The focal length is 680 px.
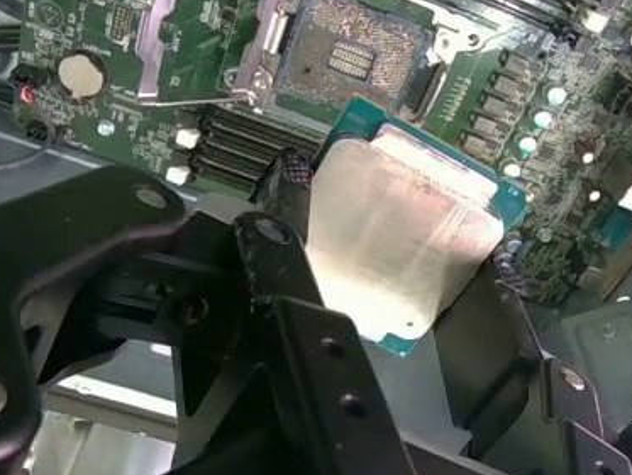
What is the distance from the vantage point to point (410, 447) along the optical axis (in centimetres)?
8.5

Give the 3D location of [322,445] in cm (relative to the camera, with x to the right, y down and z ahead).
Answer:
(0.1, 2.2, 6.9)

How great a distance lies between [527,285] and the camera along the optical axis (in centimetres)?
36.9

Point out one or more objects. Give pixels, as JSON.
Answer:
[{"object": "cpu cover", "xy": [160, 19]}]

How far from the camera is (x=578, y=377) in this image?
11.7cm

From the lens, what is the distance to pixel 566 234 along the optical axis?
1.149ft

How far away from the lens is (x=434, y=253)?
14.5cm

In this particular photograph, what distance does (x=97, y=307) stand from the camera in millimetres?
100

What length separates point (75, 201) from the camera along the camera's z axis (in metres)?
0.10

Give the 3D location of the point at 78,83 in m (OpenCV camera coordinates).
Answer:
(-0.109, -0.070, 0.317)

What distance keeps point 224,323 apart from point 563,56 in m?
0.25

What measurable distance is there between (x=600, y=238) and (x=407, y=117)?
0.404 feet

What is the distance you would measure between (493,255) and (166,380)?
13.3cm

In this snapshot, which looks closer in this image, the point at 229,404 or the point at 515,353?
the point at 229,404

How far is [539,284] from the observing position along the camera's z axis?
0.37 meters

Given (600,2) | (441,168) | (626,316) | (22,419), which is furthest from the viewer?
(626,316)

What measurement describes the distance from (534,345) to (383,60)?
206 millimetres

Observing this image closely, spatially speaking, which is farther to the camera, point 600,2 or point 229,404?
point 600,2
